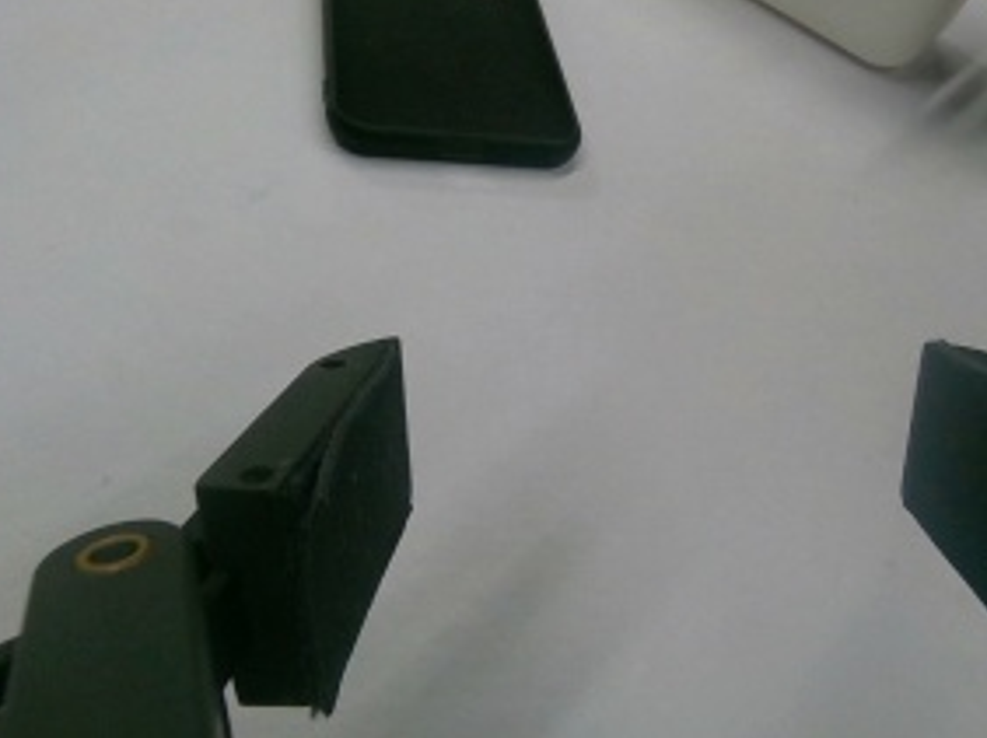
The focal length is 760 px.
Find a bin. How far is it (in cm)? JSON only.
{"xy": [855, 5], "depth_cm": 33.1}
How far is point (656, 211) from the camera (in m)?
0.25
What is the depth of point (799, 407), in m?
0.21
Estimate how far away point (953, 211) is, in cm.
29.4
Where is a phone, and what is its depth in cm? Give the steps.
Pixel: (442, 57)
Opposite edges: (327, 64), (558, 64)
Size in the image = 558 - 327 = 231 px
Physical size ~ 8.0 cm
Distance from the camera = focal length * physical size / size in the image = 760 * 8.0 / 231 = 26.3 cm
